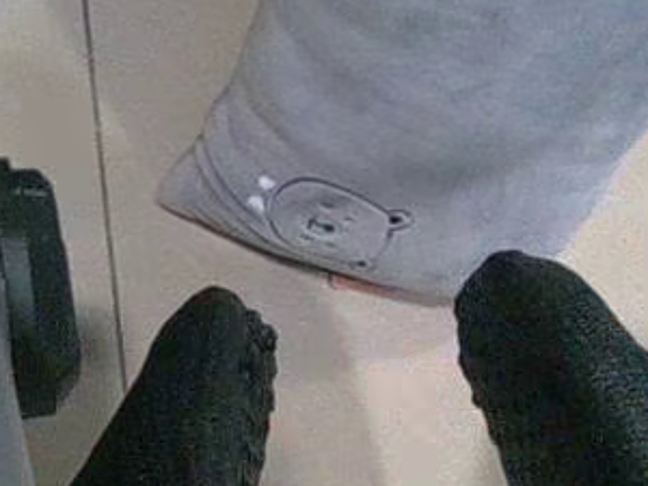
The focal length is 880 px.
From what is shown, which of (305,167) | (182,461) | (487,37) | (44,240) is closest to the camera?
(182,461)

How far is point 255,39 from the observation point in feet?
1.597

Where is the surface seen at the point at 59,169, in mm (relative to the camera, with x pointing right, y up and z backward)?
(-174, 48, -579)

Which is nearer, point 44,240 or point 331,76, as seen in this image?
point 44,240

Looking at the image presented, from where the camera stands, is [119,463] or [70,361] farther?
[70,361]

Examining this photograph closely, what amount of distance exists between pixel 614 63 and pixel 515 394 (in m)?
0.391

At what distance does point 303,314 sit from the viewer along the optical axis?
60.7 cm

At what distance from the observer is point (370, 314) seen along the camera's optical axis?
623 mm

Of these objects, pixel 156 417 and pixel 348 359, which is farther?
pixel 348 359

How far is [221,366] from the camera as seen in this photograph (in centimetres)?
8.5

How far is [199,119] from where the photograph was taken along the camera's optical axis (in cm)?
61.7

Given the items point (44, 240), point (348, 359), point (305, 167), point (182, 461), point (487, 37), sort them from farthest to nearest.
point (348, 359), point (305, 167), point (487, 37), point (44, 240), point (182, 461)

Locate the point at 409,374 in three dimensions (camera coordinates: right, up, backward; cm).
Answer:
(6.0, -9.4, -62.9)

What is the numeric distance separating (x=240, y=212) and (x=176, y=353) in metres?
0.474

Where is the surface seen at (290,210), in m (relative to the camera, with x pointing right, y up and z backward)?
(-0.021, 0.019, -0.539)

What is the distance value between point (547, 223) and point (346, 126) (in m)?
0.154

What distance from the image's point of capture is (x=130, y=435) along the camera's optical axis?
7.3 centimetres

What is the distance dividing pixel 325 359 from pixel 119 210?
17.2cm

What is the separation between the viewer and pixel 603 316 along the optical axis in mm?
80

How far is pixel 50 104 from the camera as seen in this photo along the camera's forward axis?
1.935ft

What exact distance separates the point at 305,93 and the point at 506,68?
0.106 metres

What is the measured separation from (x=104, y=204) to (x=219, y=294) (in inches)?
19.76

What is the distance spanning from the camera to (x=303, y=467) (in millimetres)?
593
